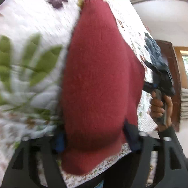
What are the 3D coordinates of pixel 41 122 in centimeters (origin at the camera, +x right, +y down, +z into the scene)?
(-5.6, 3.0, 7.9)

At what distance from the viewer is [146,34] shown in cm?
87.1

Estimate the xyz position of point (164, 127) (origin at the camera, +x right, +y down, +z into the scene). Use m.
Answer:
(0.257, 0.124, 0.230)

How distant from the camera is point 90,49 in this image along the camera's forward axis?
0.294ft

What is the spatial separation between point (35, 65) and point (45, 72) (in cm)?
1.4

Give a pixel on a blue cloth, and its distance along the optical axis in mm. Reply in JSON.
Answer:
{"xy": [153, 49], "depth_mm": 845}

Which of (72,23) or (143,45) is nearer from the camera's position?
(72,23)

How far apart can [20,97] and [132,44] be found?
0.520 meters

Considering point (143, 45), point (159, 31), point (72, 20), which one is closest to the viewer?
point (72, 20)

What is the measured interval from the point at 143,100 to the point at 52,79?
56.2 cm

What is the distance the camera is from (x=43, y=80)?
0.277 ft

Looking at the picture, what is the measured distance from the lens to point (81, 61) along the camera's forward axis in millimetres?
90

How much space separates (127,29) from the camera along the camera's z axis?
1.374ft

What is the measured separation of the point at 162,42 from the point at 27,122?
2129mm

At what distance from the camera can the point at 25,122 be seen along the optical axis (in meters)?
0.067

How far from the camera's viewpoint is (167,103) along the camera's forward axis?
231 millimetres

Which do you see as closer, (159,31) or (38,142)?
(38,142)

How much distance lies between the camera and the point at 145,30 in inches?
37.44

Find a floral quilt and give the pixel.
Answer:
(20, 29)

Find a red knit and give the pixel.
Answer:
(100, 89)
